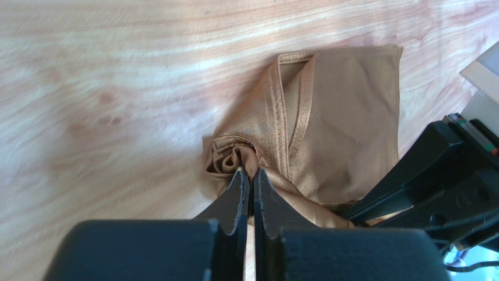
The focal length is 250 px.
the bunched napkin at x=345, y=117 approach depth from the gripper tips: 8.2 cm
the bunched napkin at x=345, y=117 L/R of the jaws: right
